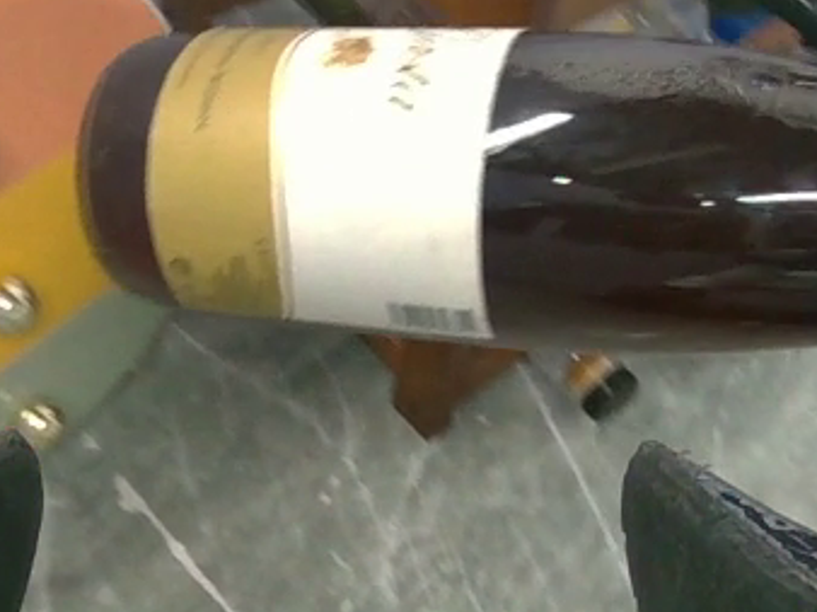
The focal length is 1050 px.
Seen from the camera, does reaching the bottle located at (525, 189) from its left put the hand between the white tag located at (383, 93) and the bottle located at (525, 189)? Yes
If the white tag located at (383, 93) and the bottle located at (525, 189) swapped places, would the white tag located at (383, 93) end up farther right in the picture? Yes
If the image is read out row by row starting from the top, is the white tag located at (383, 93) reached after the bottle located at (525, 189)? No
